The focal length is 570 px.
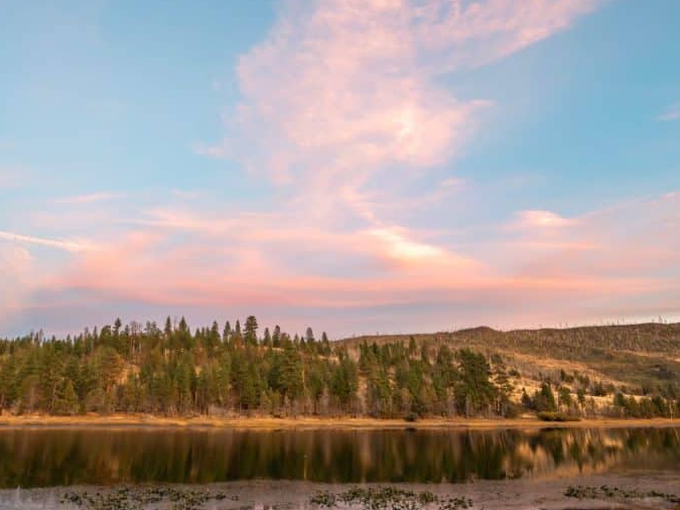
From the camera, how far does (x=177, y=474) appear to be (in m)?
59.4

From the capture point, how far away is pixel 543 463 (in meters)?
86.1

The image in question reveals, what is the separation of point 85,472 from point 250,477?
1671 cm

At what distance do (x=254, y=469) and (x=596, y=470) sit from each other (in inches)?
1681

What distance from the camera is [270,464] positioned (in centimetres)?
7080

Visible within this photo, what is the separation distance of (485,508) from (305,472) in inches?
958

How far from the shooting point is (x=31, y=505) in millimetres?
38948

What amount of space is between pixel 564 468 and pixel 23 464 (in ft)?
214

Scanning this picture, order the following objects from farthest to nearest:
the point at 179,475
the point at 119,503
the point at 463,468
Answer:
the point at 463,468
the point at 179,475
the point at 119,503

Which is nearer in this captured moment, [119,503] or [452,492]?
[119,503]

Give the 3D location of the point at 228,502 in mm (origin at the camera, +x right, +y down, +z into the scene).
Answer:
(-8813, 18690, 43876)

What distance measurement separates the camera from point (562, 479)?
6776 centimetres

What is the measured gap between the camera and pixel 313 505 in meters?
43.9

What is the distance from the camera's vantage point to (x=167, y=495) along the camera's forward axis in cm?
4596

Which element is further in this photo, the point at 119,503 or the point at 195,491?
the point at 195,491

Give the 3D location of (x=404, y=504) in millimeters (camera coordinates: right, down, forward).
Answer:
(4346, 18832, 46136)

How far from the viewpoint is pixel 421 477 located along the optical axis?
214 feet

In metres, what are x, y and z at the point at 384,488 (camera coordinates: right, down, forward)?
(3.40, 21.03, 54.63)

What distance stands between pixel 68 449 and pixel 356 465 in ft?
128

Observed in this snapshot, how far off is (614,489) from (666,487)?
672cm

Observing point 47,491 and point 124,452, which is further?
point 124,452

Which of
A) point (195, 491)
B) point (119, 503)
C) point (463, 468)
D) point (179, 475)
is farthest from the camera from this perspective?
point (463, 468)

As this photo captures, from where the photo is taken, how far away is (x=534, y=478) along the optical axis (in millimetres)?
68764
